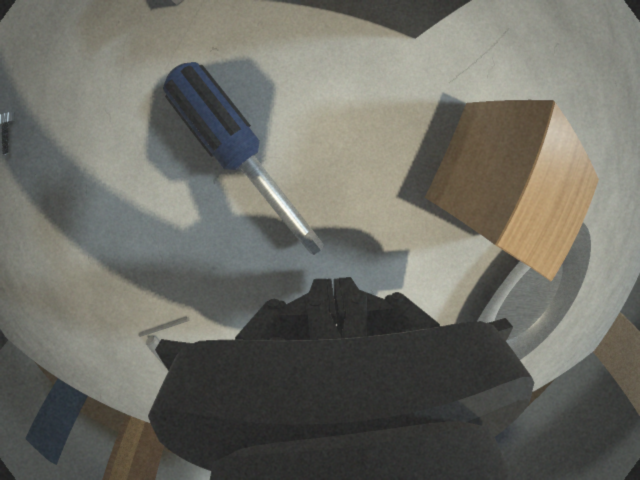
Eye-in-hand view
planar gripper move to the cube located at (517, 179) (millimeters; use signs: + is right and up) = [+53, +59]
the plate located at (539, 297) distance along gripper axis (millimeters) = 16
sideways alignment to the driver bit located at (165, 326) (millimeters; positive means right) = -107
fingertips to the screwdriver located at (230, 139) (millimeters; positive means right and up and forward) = [-37, +66, -6]
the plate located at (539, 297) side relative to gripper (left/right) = right
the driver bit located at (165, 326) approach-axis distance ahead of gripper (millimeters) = 10
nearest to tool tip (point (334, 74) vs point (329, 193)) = point (329, 193)
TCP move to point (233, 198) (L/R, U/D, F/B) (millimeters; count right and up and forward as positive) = [-43, +41, +12]
